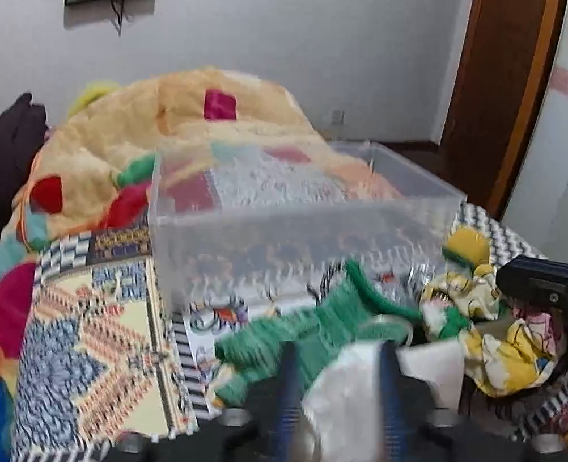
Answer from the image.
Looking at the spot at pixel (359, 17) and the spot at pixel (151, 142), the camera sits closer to the spot at pixel (151, 142).
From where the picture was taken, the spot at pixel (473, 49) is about 178 cm away.
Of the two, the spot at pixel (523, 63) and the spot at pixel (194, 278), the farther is the spot at pixel (523, 63).
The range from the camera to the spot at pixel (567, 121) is 92 cm.
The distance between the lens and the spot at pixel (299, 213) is 23 cm.
